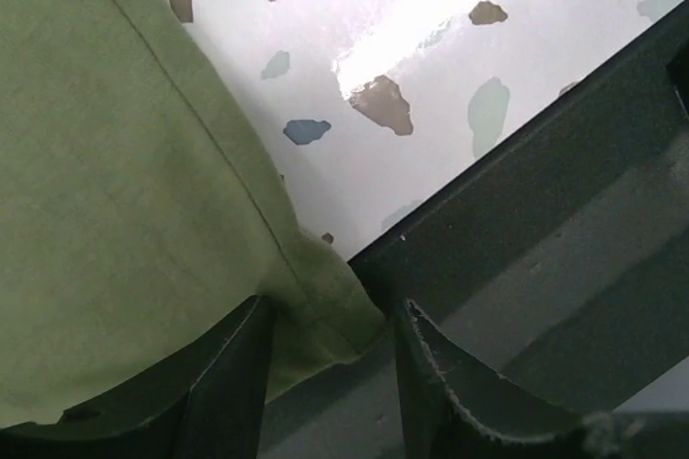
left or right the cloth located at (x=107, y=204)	left
